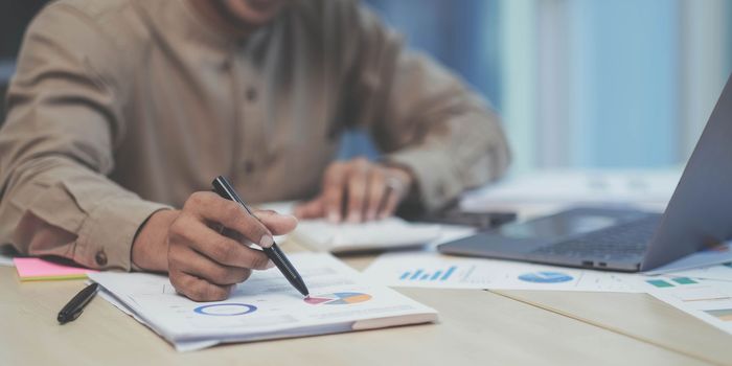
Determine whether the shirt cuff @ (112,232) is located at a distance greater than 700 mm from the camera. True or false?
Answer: true
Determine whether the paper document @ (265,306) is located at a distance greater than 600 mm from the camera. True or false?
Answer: true
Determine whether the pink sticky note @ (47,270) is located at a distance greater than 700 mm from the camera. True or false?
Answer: true
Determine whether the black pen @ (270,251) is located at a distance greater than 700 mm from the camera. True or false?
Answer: true
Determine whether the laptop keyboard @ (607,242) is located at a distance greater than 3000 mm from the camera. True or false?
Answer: false
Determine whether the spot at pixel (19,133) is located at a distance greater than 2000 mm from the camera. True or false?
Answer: false
